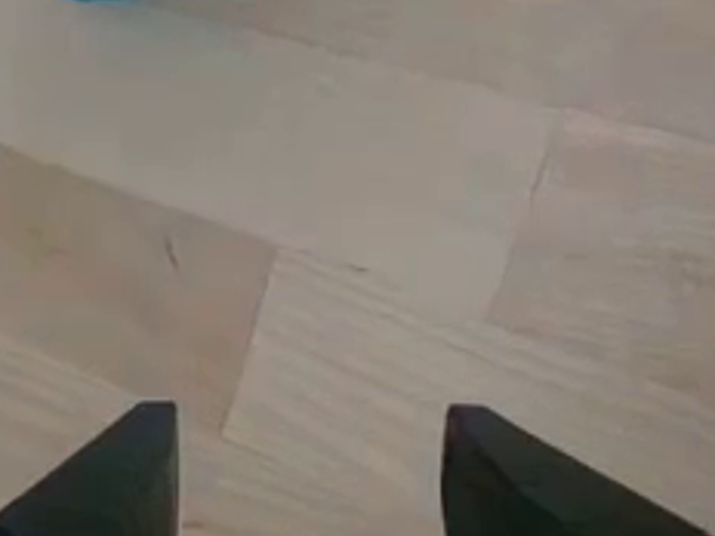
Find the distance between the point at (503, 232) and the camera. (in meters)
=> 0.218 meters
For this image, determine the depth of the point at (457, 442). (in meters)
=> 0.106 meters
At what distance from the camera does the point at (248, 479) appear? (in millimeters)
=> 235 millimeters
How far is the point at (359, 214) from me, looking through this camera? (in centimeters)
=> 22.9 centimeters
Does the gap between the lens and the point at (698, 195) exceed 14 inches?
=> no
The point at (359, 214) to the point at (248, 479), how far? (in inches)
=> 2.7 inches
